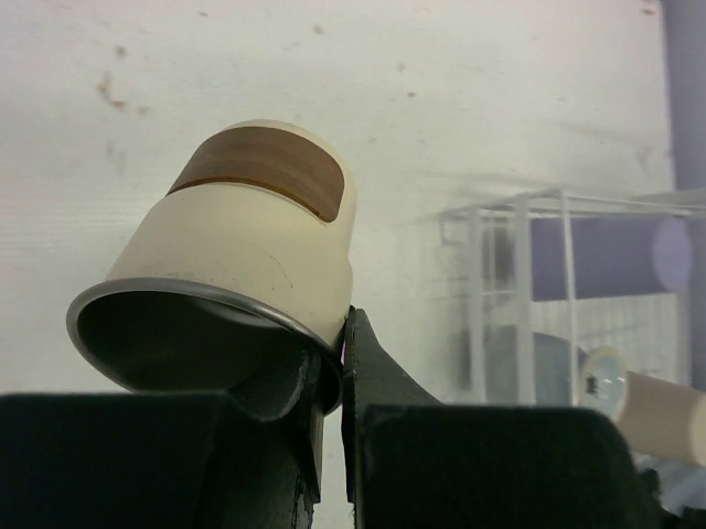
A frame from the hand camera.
**Can you tell if the cup at pixel [248, 236] is closer to the camera than the spot at [551, 97]? Yes or no?**
yes

**The spot at [147, 355] — depth?**
about 5.4 inches

**How long would a straight line from the spot at [551, 97] to the cup at pixel [248, 236] be?**
about 21.7 inches

**Find which of the spot at [641, 260] and the spot at [397, 222] lies farther from the camera.**
the spot at [397, 222]

**how far away is the spot at [530, 43] from the camera in this shot**
about 20.5 inches

**Camera distance of the spot at [247, 143]?**
about 5.1 inches

**For the log: distance between the spot at [397, 222] and the spot at [530, 43]?**
about 12.1 inches

**distance from camera to the spot at [24, 365]?**
about 10.5 inches

